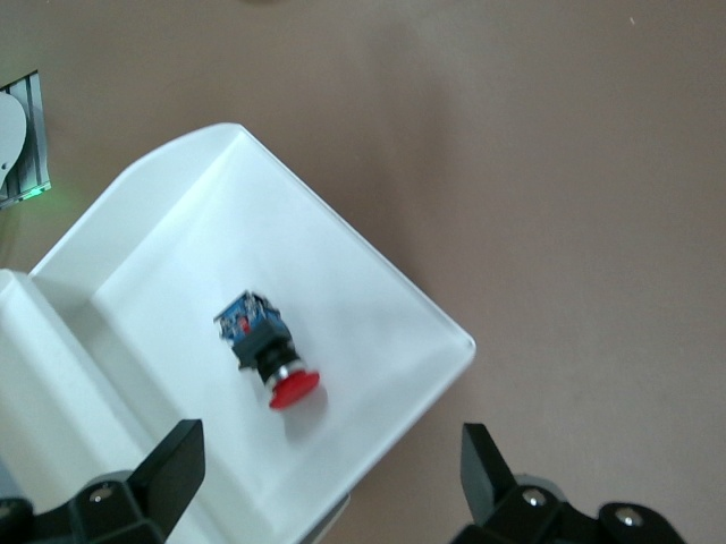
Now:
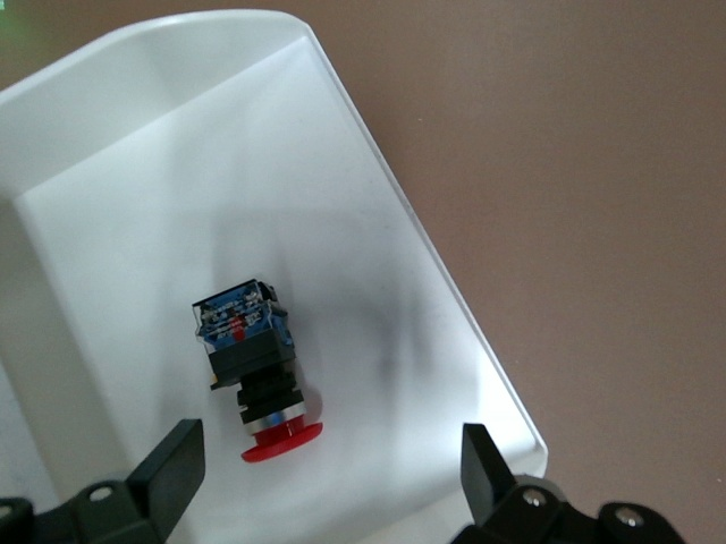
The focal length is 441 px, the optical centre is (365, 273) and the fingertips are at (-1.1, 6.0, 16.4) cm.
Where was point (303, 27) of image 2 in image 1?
[238, 127]
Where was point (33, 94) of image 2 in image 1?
[81, 232]
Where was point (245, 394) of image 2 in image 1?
[260, 365]
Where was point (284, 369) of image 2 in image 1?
[281, 342]
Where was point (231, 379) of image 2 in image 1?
[249, 358]
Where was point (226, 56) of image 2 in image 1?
[194, 162]
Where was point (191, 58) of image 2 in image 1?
[172, 172]
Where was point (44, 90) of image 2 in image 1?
[87, 226]
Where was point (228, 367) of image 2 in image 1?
[245, 352]
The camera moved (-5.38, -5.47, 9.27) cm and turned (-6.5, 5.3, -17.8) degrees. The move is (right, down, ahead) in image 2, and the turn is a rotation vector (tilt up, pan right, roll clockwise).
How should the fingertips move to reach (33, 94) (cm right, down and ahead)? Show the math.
Match in image 1: (81, 232)
Lens distortion: small, but there's too little parallax to triangulate reliably
Depth ≈ 18.8 cm
Right of the camera ≈ -14.4 cm
Down from the camera ≈ -7.8 cm
From the fingertips = (right, down, depth) - fingertips = (-14.4, -7.8, 18.8) - (-1.1, 6.0, 16.4) = (-13.3, -13.8, 2.4) cm
Between the fingers? no
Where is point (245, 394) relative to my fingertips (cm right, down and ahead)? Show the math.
Match in image 1: (260, 365)
Lens distortion: small
With the camera's turn undone = (260, 365) rotated by (6.5, -5.3, 17.8) degrees = (202, 273)
Parallax in y = 273 - 394 = -121 px
Pixels from centre = 273 - 273 = 0 px
Depth = (focal length * move down - pixels from centre * move ahead) / parallax = (441 * (-5.47) - 0 * 9.27) / (-121) = (-2412.27 - 0) / (-121) = -2412.27 / (-121) = 19.9 cm
Right of the camera = (x - centre x) * depth / focal length = (245 - 365) * 19.9 / 441 = -5.4 cm
Down from the camera = (y - centre y) * depth / focal length = (394 - 273) * 19.9 / 441 = 5.5 cm
From the fingertips = (right, down, depth) - fingertips = (-5.4, 5.5, 19.9) - (-1.1, 6.0, 16.4) = (-4.3, -0.5, 3.5) cm
Between the fingers? no
